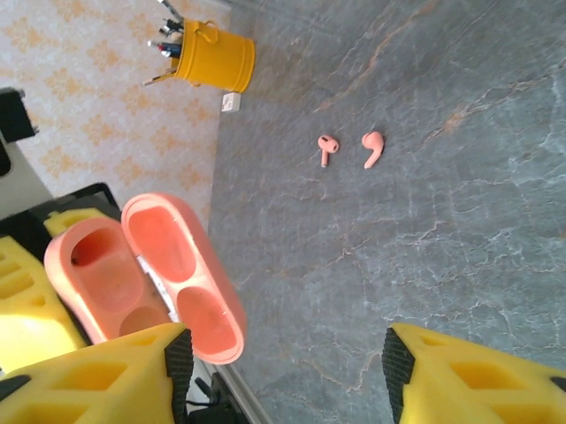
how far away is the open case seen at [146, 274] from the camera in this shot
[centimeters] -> around 11.4 cm
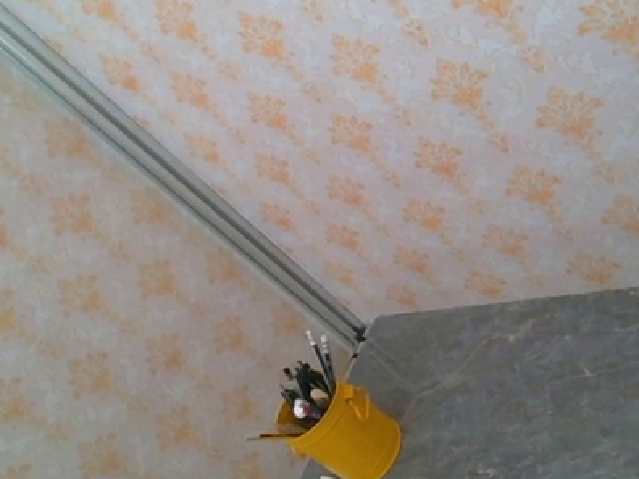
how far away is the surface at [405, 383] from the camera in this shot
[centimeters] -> around 78.0 cm
